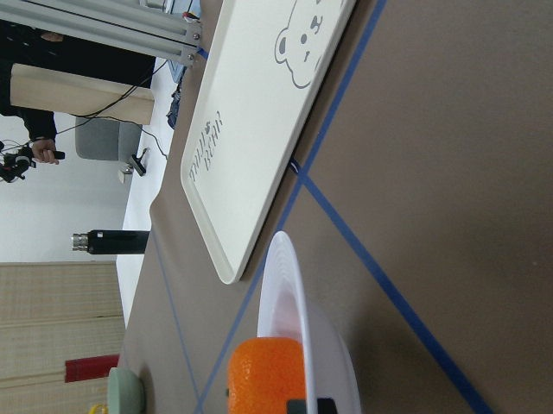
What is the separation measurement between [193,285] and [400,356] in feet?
1.322

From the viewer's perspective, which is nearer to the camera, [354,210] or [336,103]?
[354,210]

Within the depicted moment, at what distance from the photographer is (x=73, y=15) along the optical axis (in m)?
0.545

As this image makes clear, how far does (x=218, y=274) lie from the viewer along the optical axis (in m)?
0.492

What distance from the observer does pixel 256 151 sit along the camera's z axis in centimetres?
45.1

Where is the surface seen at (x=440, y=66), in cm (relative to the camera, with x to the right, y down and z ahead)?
(10.3, -8.8, 25.2)

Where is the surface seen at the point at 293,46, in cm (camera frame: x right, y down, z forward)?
(1.6, -15.9, 39.6)

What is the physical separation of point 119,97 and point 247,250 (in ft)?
3.343

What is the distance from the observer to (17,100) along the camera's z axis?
1172 millimetres

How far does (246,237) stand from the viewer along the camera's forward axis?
460 mm

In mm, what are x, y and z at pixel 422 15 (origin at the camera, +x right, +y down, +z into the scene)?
(96, -127, 265)

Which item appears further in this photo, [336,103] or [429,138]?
[336,103]

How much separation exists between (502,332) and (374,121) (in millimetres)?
164

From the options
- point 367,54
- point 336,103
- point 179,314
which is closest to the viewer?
point 367,54

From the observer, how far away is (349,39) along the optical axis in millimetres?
326

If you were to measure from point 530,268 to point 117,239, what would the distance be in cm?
114.0

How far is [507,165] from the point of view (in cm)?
21.3

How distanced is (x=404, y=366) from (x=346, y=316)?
0.063 meters

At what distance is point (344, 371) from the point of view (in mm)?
168

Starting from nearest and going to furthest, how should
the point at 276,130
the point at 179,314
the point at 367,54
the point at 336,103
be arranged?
the point at 367,54, the point at 336,103, the point at 276,130, the point at 179,314

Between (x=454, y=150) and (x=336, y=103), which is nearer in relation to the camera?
(x=454, y=150)

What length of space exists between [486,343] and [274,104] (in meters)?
0.298

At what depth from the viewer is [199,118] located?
610mm
